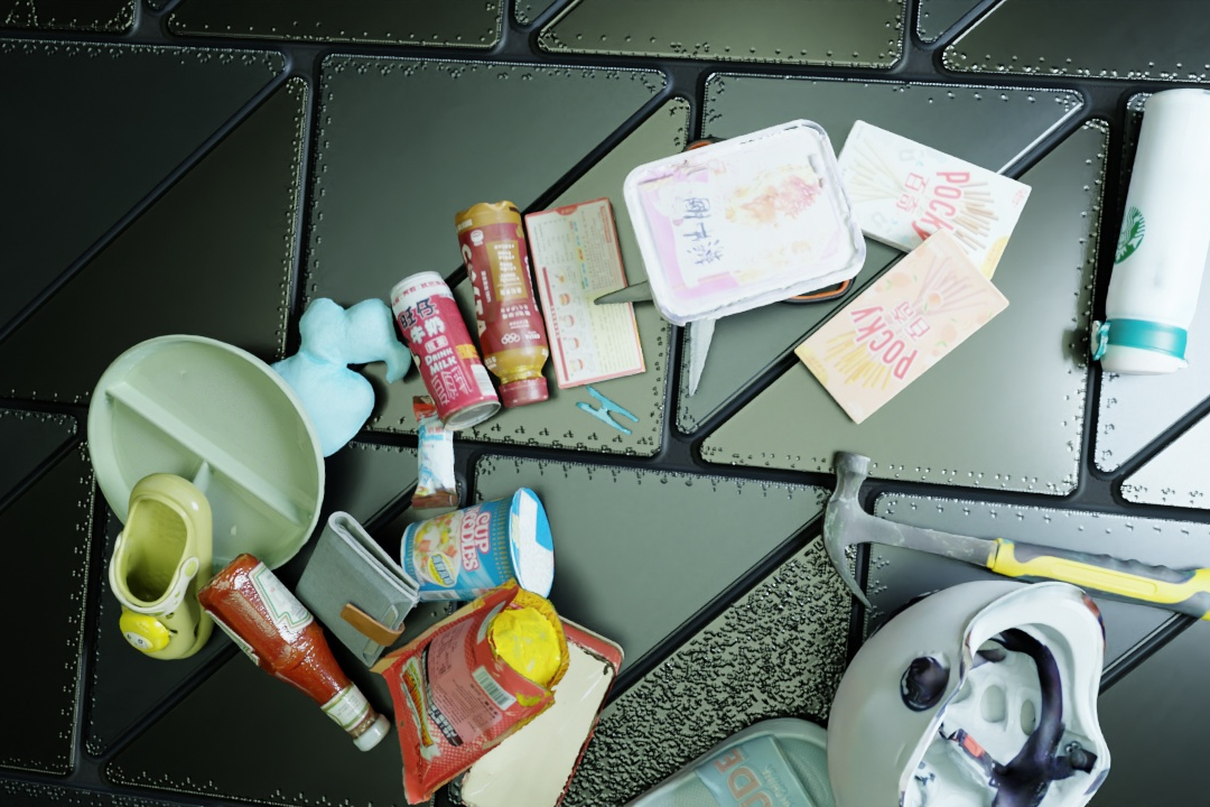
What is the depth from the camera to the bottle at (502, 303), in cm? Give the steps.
Opposite edges: (485, 203), (526, 405)
Physical size across the view ≈ 18.0 cm
Size in pixels = sqrt((526 - 485)^2 + (405 - 203)^2) = 206 px
Focal length ≈ 1030 px
Depth = focal length * physical size / size in pixels = 1030 * 18.0 / 206 = 90.0 cm
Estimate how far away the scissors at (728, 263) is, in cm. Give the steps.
Opposite edges: (625, 178), (697, 386)
Physical size across the view ≈ 18.9 cm
Size in pixels = sqrt((697 - 625)^2 + (386 - 178)^2) = 220 px
Depth = focal length * physical size / size in pixels = 1030 * 18.9 / 220 = 88.5 cm
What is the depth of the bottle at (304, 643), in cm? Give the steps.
Opposite edges: (219, 572), (380, 743)
Physical size across the view ≈ 20.7 cm
Size in pixels = sqrt((380 - 219)^2 + (743 - 572)^2) = 235 px
Depth = focal length * physical size / size in pixels = 1030 * 20.7 / 235 = 90.7 cm
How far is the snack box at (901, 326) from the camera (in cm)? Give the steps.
Opposite edges: (824, 388), (978, 266)
Physical size across the view ≈ 16.4 cm
Size in pixels = sqrt((978 - 824)^2 + (388 - 266)^2) = 196 px
Depth = focal length * physical size / size in pixels = 1030 * 16.4 / 196 = 86.2 cm
